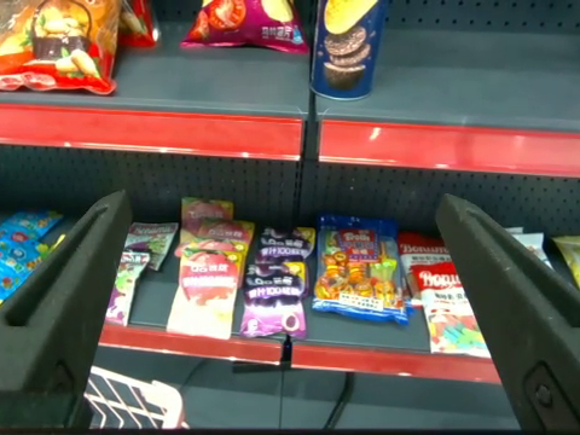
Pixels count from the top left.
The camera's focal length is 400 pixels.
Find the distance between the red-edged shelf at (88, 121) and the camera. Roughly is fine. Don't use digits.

three hundred eighty-three millimetres

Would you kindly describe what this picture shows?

A gripper with two dark fingers faces store-style shelves with red front edges, stocked with colorful bags of packaged snacks and sweets, with part of a light-colored basket below.

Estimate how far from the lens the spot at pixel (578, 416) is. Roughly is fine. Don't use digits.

seventy-four millimetres

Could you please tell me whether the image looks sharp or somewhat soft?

Somewhat soft and slightly blurry.

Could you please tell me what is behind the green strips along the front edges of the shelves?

The strips are red, not green.

